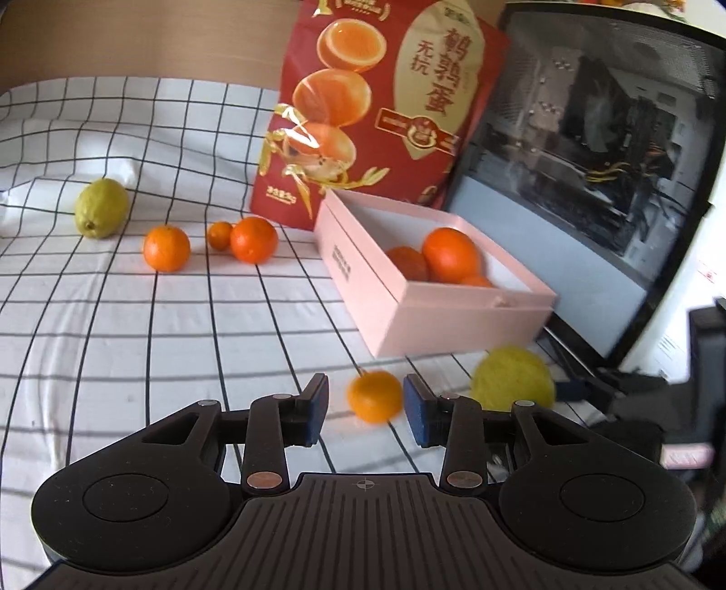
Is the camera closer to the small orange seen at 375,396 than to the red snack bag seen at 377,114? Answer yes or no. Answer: yes
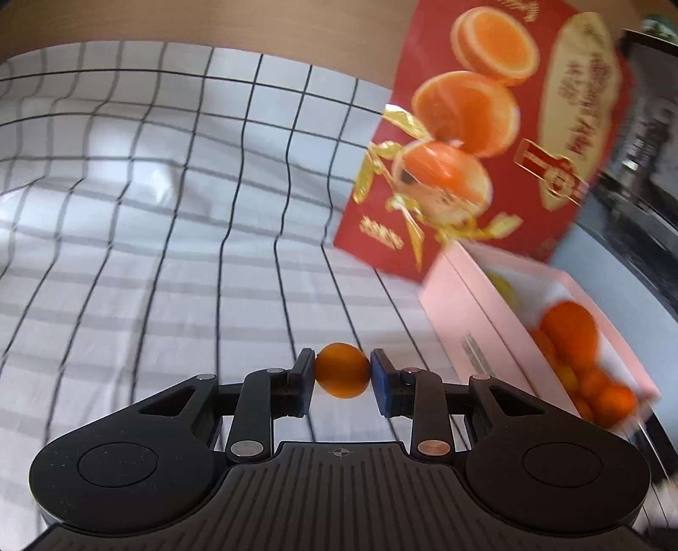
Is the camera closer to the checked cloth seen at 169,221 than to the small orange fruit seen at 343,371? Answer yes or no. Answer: no
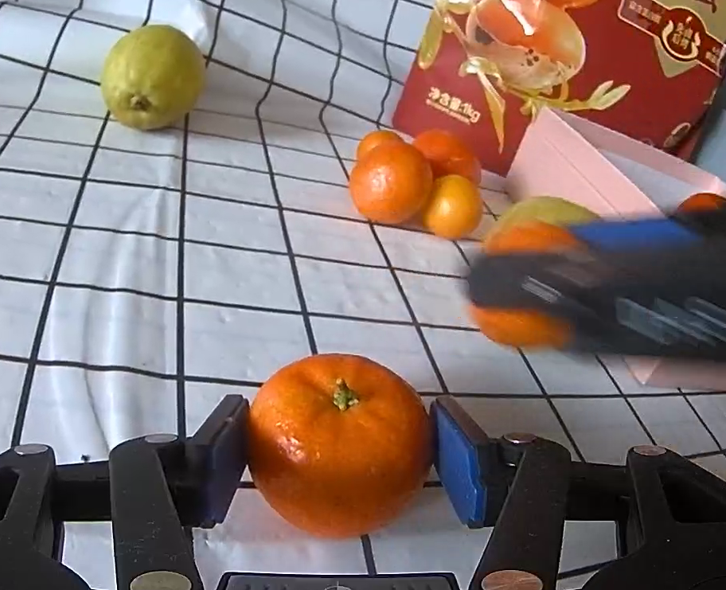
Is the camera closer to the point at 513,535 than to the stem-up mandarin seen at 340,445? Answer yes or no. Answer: yes
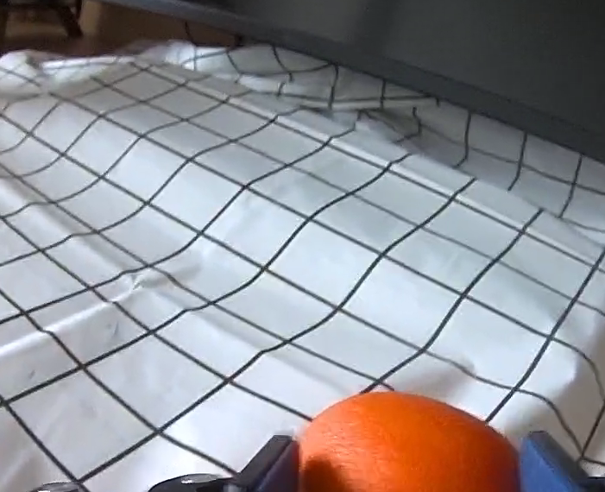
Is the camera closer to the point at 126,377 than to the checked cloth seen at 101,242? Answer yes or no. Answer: yes
